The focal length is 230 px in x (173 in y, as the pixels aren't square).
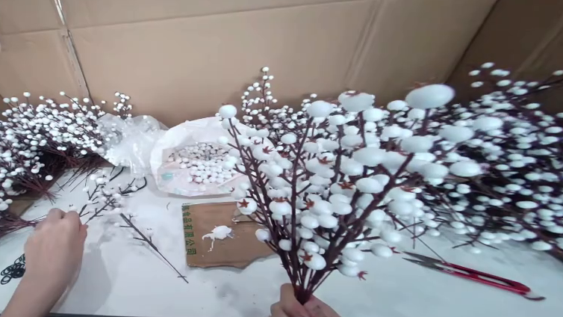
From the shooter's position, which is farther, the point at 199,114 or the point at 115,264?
the point at 199,114

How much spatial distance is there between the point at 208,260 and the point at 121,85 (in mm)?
603

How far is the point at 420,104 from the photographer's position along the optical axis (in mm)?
162

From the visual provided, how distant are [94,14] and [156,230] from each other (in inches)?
25.26

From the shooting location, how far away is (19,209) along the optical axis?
30.5 cm

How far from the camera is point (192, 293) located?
0.955 feet

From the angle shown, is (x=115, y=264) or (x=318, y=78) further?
(x=318, y=78)

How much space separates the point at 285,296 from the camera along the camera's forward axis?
25.0cm

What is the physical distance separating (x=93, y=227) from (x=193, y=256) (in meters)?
0.194

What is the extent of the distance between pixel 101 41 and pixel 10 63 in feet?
0.904

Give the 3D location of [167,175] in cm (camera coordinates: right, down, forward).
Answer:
(-23.7, 5.4, 48.1)

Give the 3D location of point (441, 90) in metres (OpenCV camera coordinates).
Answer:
(0.069, -0.044, 0.160)

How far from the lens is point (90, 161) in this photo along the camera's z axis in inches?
19.89

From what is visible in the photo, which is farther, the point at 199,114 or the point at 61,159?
the point at 199,114

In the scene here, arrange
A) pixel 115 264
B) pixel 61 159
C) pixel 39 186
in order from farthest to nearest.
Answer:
pixel 61 159, pixel 39 186, pixel 115 264

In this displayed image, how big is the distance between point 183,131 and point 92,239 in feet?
1.075

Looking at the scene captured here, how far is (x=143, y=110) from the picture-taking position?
0.595 metres

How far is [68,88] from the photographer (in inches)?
18.45

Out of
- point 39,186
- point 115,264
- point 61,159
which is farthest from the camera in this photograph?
point 61,159

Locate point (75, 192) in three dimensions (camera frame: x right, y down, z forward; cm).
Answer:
(-43.1, 10.6, 39.3)

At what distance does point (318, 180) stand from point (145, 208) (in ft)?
1.143

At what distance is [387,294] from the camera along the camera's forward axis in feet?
1.300

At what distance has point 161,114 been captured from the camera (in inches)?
24.67
